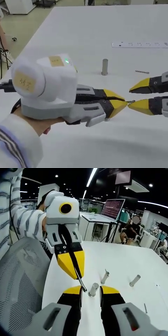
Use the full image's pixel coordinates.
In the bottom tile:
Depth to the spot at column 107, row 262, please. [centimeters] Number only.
39.6
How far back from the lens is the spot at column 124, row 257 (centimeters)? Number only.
45.5
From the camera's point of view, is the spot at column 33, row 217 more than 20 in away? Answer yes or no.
No.
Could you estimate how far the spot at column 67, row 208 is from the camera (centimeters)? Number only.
12.8
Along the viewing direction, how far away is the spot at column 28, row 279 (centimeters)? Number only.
19.7
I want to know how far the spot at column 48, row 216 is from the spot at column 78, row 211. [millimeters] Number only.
69
